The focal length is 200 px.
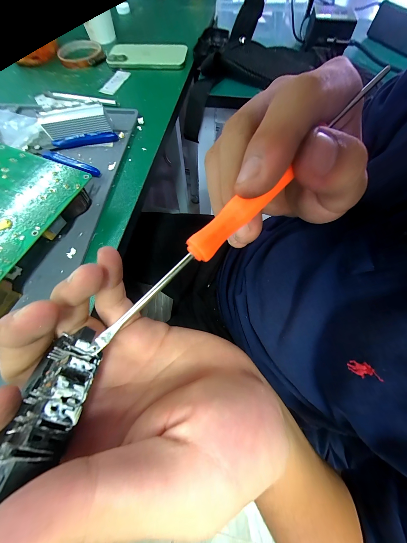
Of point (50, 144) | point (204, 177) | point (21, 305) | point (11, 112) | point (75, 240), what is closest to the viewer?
point (21, 305)

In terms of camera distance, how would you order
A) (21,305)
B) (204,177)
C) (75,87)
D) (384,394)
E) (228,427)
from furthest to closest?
1. (204,177)
2. (75,87)
3. (21,305)
4. (384,394)
5. (228,427)

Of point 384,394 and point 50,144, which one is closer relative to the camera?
point 384,394

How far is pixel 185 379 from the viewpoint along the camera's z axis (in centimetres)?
9.8

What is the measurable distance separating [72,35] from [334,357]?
0.766 meters

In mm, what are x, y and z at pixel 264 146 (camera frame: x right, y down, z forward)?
(20, -41, 66)

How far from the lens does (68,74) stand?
0.374 meters

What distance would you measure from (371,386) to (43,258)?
335 millimetres

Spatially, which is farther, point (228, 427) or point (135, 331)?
point (135, 331)

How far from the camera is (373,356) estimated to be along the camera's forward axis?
0.167 metres

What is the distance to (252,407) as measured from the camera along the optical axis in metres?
0.077

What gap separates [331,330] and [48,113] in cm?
44.4

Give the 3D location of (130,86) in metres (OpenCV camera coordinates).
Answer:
(-0.139, -0.350, 0.382)

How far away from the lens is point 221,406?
0.241ft

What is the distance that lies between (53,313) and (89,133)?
0.311 meters

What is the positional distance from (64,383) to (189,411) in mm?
46

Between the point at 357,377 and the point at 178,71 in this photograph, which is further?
the point at 178,71

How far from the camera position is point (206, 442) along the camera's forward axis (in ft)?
0.209

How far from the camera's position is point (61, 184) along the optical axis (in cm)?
21.9

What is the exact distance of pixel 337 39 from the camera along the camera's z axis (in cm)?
36.5

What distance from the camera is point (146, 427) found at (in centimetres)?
7.4

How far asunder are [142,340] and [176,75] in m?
0.493

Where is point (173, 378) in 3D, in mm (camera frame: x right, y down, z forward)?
(-15, 53, 99)
